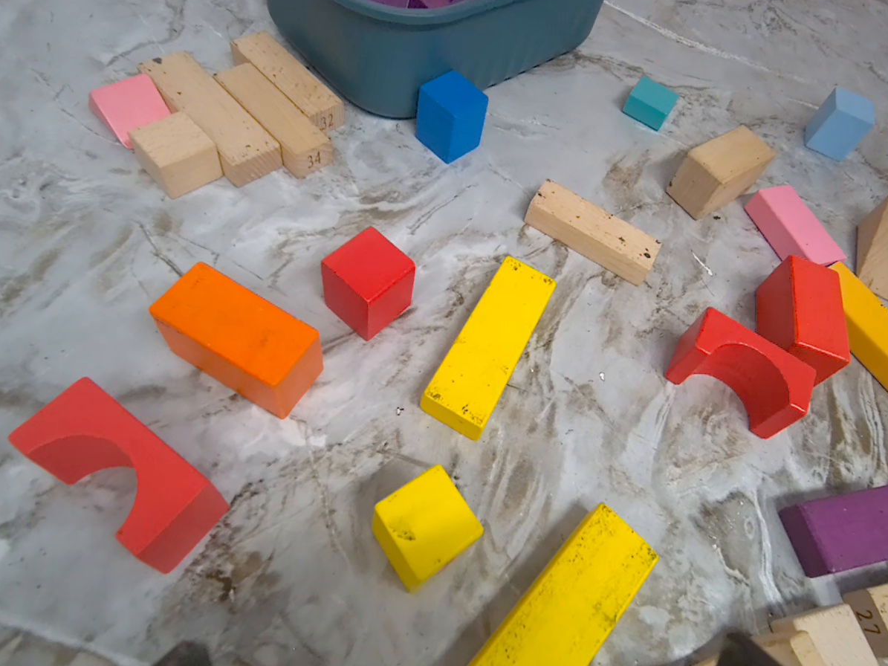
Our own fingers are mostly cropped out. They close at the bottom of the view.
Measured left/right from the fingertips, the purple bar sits 16.7 centimeters to the right.
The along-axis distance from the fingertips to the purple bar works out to 10.1 centimeters.
